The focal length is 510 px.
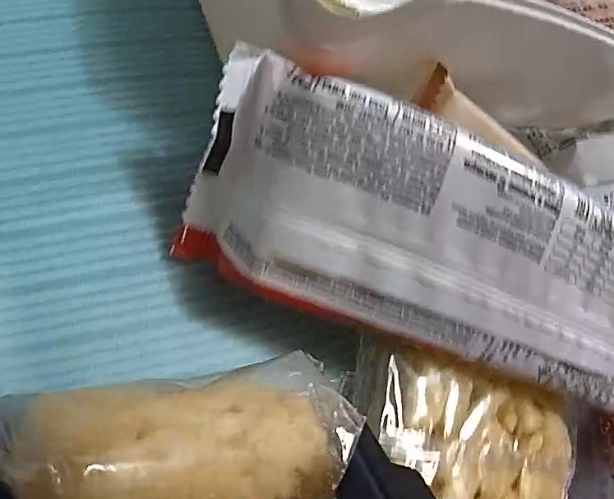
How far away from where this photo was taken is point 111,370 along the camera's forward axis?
0.409ft

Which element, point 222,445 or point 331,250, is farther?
point 331,250

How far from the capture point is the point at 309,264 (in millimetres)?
118

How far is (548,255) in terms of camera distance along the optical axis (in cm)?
12.2

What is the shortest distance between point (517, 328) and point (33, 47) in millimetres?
172

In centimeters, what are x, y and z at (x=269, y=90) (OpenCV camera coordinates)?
(-0.8, -3.7, 11.4)

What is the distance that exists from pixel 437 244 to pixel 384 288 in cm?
1.7

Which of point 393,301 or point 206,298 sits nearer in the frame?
point 393,301

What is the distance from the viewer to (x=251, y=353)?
0.144 metres

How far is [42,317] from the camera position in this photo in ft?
0.394

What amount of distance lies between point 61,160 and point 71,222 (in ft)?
0.067

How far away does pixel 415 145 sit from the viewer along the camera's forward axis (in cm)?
11.2

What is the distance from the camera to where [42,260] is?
0.410ft

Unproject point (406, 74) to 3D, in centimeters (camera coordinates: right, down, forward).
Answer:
(3.1, -5.0, 14.0)

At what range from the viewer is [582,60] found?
0.158 meters

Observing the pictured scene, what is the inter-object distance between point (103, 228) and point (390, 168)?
3.17 inches

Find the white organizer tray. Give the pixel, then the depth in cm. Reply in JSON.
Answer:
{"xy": [469, 20], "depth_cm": 11.9}

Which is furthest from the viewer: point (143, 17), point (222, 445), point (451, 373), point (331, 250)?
point (143, 17)
